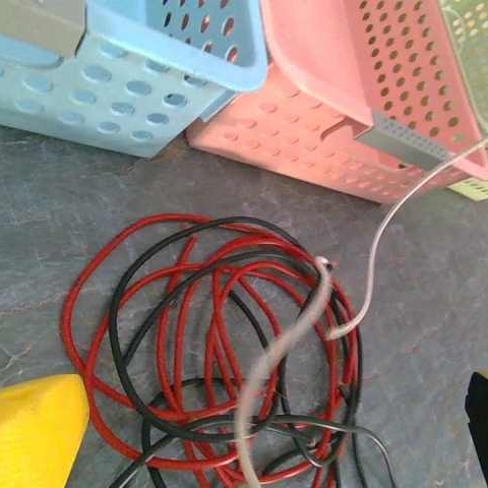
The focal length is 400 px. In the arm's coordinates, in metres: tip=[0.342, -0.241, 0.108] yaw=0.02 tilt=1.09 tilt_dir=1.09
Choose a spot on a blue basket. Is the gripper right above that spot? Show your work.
Blue basket: pixel (165, 85)
Where the gripper would land: (139, 406)
Offset right in the picture: about -0.026 m (measured in the arm's xy plane; from this camera angle, the point appears right of the landing spot)
Offset up in the picture: about 0.105 m
Picture right, in the arm's axes = (cos(yaw), sin(yaw)) = (cos(0.02), sin(0.02)) = (1.000, 0.020)
Picture up, in the arm's axes = (-sin(yaw), cos(yaw)) = (-0.020, 1.000)
Move = offset right * picture right + offset up * picture up = -0.026 * (1.000, 0.020) + 0.105 * (-0.020, 1.000) = (-0.028, 0.104) m
New position = tip + move = (0.342, -0.241) + (-0.028, 0.104) = (0.314, -0.137) m
Distance to move = sqrt((-0.028)^2 + 0.104^2) = 0.108 m
Lined up (within 0.02 m)? 0.108 >= 0.02, so no
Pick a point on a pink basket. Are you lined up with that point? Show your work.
Pink basket: pixel (350, 58)
Where the gripper would land: (139, 406)
Offset right in the picture: about 0.165 m
Offset up in the picture: about 0.311 m
Picture right, in the arm's axes = (cos(yaw), sin(yaw)) = (cos(0.02), sin(0.02)) = (1.000, 0.020)
Picture up, in the arm's axes = (-sin(yaw), cos(yaw)) = (-0.020, 1.000)
Move = offset right * picture right + offset up * picture up = 0.165 * (1.000, 0.020) + 0.311 * (-0.020, 1.000) = (0.159, 0.314) m
New position = tip + move = (0.342, -0.241) + (0.159, 0.314) = (0.501, 0.073) m
Distance to move = sqrt(0.159^2 + 0.314^2) = 0.352 m
Lined up (within 0.02 m)? 0.352 >= 0.02, so no
